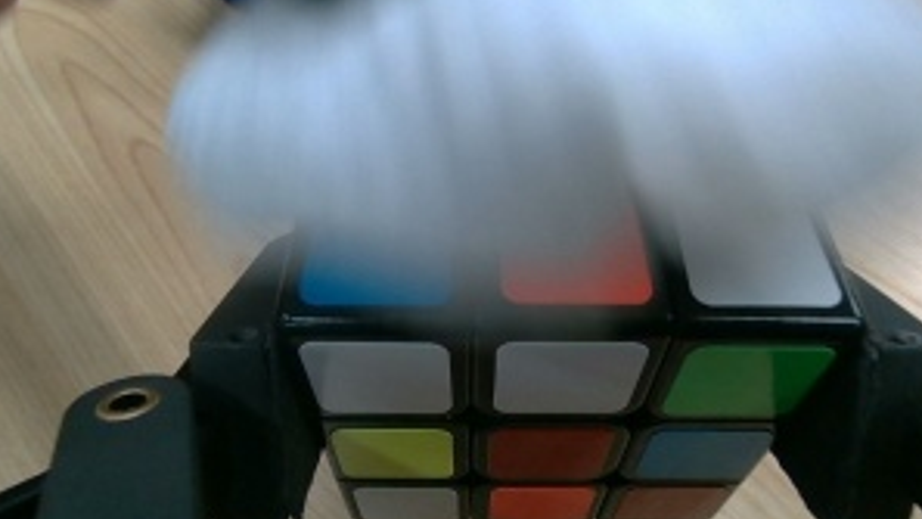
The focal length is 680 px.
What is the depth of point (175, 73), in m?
0.225
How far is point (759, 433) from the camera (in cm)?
8.2
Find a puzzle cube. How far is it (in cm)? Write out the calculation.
Pixel: (554, 402)
Opposite edges: (309, 374), (843, 358)
Size in the image = √((843 - 309)² + (374 - 358)²) = 534 px
Physical size ≈ 5.7 cm
Distance = focal length · physical size / size in the image = 680 · 5.7 / 534 = 7.3 cm
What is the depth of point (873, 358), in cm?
6.7
